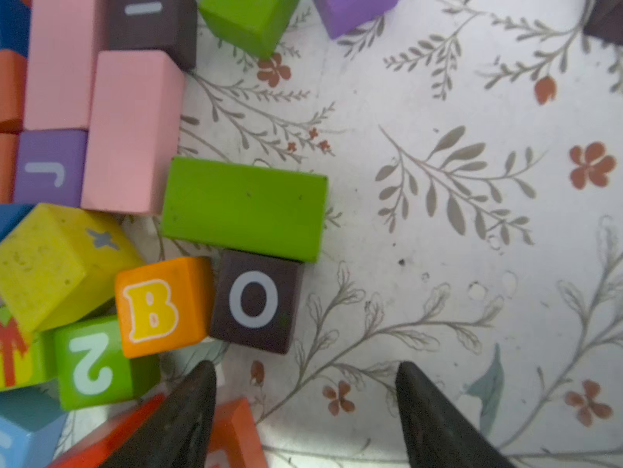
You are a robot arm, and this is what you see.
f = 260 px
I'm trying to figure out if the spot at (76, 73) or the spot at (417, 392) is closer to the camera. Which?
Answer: the spot at (417, 392)
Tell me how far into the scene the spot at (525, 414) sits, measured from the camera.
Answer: 9.8 centimeters
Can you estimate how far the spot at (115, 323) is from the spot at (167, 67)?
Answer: 9.5 centimeters
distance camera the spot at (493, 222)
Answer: 10.2 centimeters
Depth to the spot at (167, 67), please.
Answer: 10.3 centimeters
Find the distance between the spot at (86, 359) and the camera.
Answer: 9.6 centimeters
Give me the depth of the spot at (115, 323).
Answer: 9.7 centimeters
